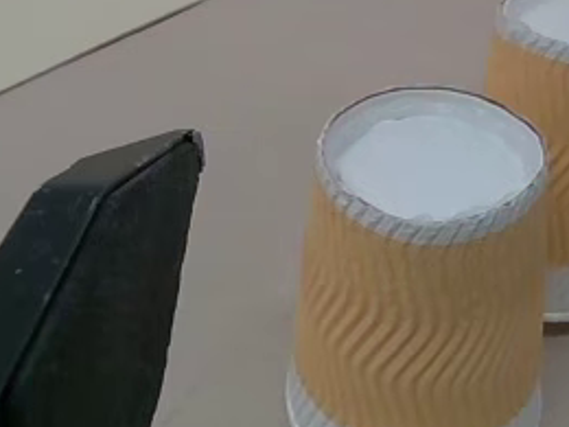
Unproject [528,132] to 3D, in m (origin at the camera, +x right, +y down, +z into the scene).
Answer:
(0.055, -0.018, 0.191)

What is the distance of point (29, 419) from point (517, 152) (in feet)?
0.468

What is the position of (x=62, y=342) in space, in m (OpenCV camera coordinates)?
(-0.016, 0.010, 0.070)

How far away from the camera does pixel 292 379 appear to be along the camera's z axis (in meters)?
0.242

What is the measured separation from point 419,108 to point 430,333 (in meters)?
0.051

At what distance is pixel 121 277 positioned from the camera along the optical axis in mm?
82

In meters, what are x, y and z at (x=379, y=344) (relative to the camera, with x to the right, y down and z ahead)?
(0.021, 0.028, 0.191)

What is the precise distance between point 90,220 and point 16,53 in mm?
339

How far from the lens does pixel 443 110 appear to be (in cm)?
19.7

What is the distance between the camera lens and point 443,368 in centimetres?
19.4

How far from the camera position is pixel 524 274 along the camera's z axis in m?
0.191

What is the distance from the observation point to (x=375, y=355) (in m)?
0.193

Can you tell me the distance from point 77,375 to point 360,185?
4.44 inches

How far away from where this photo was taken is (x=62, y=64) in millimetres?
384

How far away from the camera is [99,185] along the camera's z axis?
0.083 meters

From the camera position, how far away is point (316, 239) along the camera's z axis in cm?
19.2
